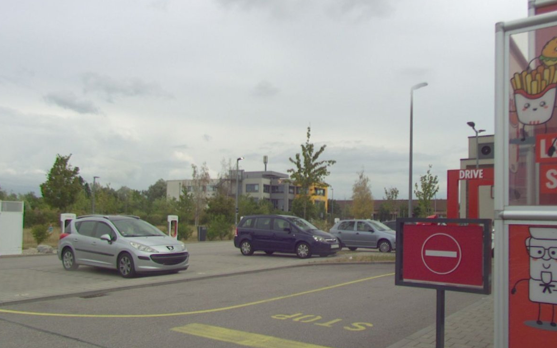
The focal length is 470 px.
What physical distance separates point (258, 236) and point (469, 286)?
9845 mm

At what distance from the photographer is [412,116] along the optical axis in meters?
16.5

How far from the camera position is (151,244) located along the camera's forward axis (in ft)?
38.7

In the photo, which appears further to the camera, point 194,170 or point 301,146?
point 194,170

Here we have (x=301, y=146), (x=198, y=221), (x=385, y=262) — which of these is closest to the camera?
(x=385, y=262)

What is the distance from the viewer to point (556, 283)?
485 centimetres

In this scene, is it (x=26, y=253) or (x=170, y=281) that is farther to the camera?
(x=26, y=253)

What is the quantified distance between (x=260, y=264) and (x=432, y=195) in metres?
19.4

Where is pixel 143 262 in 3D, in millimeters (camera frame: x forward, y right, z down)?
(11245, -3198, 2053)

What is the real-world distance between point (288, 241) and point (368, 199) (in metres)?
57.4

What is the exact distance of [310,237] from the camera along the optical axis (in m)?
17.3

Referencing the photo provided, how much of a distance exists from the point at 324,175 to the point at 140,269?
11.5 m

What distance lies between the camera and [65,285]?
10462 millimetres

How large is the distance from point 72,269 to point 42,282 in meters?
1.64

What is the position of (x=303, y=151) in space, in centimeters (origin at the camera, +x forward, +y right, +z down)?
(2092, 112, -92)

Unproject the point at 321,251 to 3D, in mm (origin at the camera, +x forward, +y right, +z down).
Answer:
(17151, 1586, 2772)

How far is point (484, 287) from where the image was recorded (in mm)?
9989

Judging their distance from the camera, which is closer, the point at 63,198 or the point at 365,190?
the point at 63,198

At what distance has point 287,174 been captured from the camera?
21569mm

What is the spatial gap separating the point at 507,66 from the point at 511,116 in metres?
0.30

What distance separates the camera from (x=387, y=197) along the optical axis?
58102 millimetres

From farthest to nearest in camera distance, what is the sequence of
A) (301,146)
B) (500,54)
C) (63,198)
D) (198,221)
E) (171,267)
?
(198,221) → (63,198) → (301,146) → (171,267) → (500,54)

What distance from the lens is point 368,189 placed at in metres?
73.1
